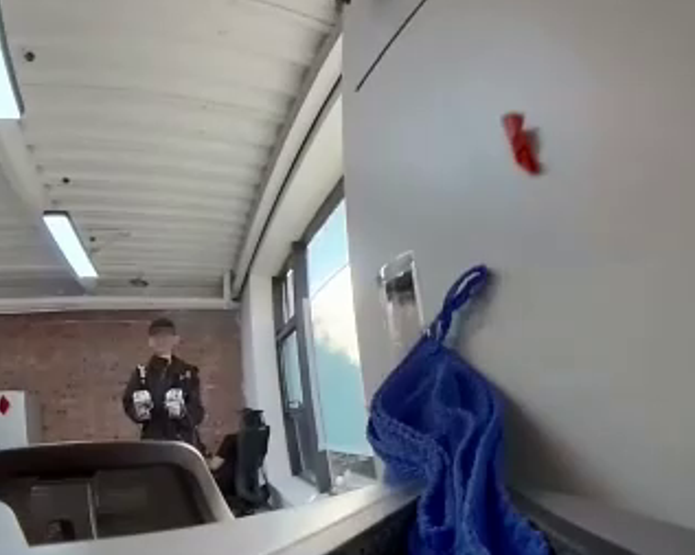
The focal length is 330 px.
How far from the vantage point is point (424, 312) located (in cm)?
16.7

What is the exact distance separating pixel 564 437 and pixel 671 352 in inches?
1.88

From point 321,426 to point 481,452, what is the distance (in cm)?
297.8

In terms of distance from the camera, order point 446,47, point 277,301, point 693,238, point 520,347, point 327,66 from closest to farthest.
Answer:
point 693,238
point 520,347
point 446,47
point 327,66
point 277,301

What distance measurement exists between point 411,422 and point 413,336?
0.063 m

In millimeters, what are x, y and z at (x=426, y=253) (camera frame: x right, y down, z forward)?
(40, -13, 169)

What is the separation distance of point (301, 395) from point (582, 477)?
3.434 meters

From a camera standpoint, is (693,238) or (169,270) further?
(169,270)

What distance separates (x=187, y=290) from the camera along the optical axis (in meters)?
4.596

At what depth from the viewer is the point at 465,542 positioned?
6.4cm

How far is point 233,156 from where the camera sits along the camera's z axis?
8.713 ft

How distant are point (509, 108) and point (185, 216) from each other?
143.22 inches

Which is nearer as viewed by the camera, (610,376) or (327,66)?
(610,376)

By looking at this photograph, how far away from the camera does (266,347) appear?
12.957 feet

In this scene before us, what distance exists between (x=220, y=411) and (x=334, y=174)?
131.50 inches

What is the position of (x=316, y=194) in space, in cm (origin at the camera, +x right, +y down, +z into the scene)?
(-25.0, -64.7, 270.5)

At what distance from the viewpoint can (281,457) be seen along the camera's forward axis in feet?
11.485

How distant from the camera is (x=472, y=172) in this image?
0.466 feet

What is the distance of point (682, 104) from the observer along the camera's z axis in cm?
5.9

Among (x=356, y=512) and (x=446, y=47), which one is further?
(x=446, y=47)

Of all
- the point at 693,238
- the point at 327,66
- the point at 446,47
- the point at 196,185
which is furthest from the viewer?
the point at 196,185

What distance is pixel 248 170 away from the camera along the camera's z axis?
2819mm

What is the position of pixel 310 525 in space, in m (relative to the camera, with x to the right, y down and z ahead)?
(-0.013, 0.058, 0.069)
